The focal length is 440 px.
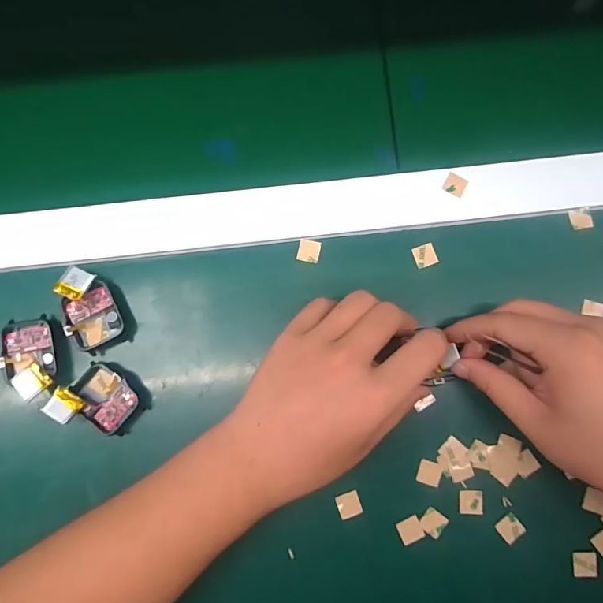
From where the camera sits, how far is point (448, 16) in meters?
0.933

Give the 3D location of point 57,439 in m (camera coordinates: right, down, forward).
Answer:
(-0.165, 0.095, 0.304)

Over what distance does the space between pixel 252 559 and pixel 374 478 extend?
9.7 centimetres

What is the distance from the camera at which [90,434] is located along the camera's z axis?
0.996 feet

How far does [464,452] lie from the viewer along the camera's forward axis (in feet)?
0.961

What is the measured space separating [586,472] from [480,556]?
10.4 cm

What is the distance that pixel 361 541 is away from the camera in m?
0.291

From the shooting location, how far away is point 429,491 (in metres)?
0.291

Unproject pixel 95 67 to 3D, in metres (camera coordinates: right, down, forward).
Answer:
(-0.415, -0.472, 0.929)

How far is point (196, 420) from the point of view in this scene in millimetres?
310

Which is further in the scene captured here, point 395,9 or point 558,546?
point 395,9

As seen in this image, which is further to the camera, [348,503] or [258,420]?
[348,503]

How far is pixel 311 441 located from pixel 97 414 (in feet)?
0.523

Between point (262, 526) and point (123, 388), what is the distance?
0.437ft

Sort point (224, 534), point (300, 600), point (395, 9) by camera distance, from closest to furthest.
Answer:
1. point (224, 534)
2. point (300, 600)
3. point (395, 9)

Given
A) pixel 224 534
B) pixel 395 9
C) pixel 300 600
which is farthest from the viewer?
pixel 395 9

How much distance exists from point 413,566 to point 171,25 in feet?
3.466

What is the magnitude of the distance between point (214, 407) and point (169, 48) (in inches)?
36.60

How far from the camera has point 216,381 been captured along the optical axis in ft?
1.008

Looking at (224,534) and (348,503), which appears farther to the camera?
(348,503)

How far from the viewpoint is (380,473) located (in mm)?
295

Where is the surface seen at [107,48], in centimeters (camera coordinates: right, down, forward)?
(-38.8, -50.7, 92.3)

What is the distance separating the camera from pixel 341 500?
0.965 ft
